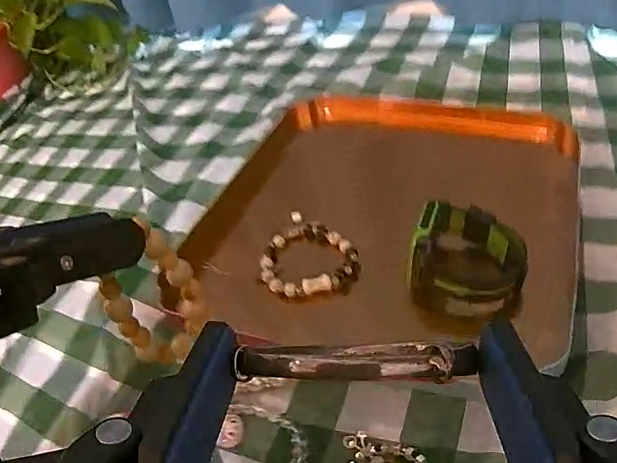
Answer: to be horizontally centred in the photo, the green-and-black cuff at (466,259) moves left.
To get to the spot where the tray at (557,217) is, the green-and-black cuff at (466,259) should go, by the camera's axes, 7cm to the right, 2cm up and 4cm forward.
